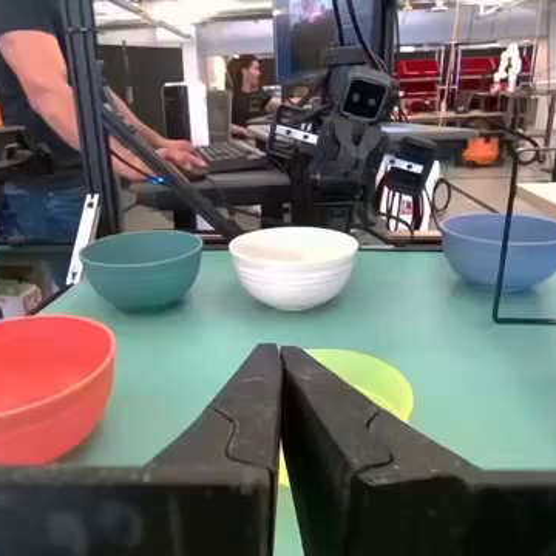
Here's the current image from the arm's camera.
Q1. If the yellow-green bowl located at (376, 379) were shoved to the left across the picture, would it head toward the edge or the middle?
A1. the middle

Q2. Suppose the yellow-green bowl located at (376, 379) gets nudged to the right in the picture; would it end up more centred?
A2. no

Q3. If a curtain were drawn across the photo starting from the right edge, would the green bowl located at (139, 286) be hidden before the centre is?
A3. no

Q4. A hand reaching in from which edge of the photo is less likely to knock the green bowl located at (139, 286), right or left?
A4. right

